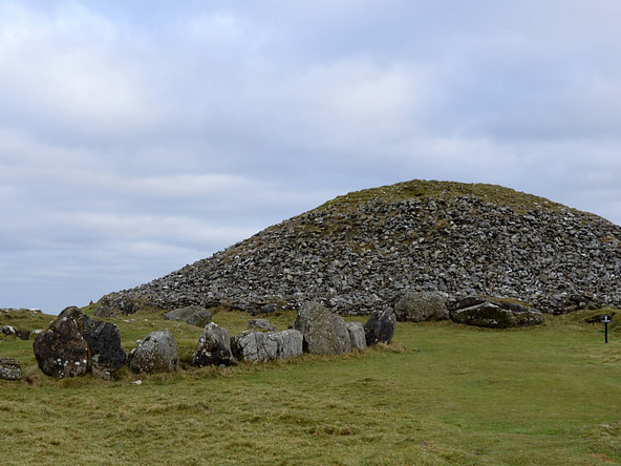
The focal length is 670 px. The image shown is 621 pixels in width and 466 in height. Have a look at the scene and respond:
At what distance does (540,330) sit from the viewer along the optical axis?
33466mm

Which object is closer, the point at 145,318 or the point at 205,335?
the point at 205,335

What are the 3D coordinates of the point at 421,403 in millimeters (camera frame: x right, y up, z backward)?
(2481, -3898, -15899)

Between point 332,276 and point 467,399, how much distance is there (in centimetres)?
2811

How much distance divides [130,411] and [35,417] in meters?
2.12

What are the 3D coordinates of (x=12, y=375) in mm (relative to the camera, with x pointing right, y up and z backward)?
(-8240, -3942, -17874)

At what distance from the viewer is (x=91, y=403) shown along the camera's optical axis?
52.1ft

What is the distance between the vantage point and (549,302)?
3805cm

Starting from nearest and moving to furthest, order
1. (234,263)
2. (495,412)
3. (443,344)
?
(495,412) < (443,344) < (234,263)

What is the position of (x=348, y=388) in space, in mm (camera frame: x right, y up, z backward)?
(940, -4025, -17723)

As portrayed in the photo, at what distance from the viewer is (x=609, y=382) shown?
61.2 ft

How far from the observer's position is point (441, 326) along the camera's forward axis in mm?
33872

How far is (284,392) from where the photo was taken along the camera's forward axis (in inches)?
671

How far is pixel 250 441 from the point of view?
12.1m

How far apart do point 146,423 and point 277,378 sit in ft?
20.1

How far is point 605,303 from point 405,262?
11964mm

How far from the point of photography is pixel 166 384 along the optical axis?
18.5 meters

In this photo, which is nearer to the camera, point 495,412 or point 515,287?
point 495,412

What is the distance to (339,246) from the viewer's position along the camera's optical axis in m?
49.5

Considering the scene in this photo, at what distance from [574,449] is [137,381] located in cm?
1162

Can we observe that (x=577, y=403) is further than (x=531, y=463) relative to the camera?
Yes

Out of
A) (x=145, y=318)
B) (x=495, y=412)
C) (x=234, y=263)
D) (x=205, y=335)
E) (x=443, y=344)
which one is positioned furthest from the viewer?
(x=234, y=263)

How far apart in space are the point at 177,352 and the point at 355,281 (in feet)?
78.2
